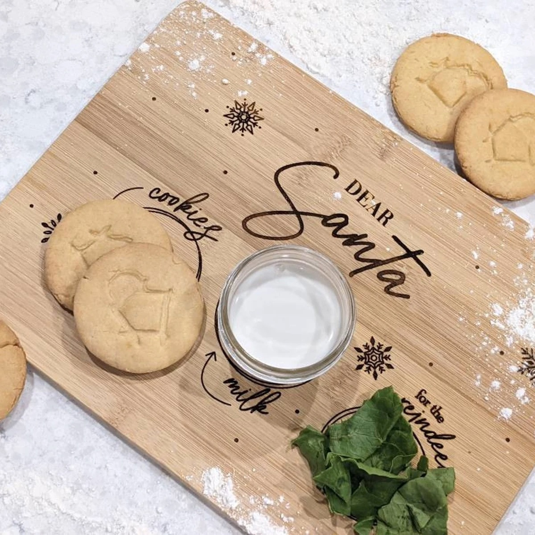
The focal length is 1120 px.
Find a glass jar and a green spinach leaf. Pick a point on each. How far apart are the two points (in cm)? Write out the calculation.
Glass jar: pixel (286, 314), depth ≈ 62.0 cm
Green spinach leaf: pixel (366, 426), depth ≈ 62.0 cm
Difference in the image plane ≈ 7.6 cm
Depth difference = 62.0 - 62.0 = 0.0 cm
Total distance = √(difference in the image plane² + depth difference²) = √(7.6² + 0.0²) = 7.6 cm
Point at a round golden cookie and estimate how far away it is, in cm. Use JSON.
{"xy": [139, 308], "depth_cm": 61.6}
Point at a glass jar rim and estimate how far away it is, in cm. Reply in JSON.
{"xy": [261, 365], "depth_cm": 59.8}
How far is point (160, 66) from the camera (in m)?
0.674
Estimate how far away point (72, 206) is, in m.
0.653
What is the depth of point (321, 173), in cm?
66.4
